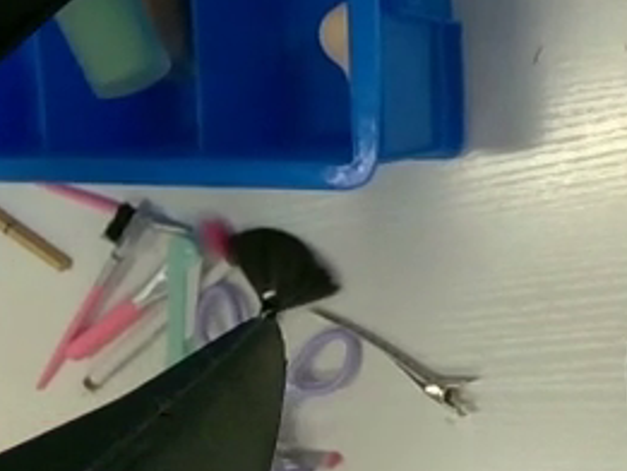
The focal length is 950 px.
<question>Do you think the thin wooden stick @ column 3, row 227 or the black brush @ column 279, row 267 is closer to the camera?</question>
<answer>Going with the black brush.</answer>
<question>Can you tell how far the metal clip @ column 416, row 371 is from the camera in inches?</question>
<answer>I'd estimate 16.3 inches.</answer>
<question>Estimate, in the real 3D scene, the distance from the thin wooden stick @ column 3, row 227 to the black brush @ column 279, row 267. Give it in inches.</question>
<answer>6.9 inches or so.</answer>
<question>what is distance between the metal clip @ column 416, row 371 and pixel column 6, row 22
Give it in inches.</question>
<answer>The distance is about 8.3 inches.</answer>
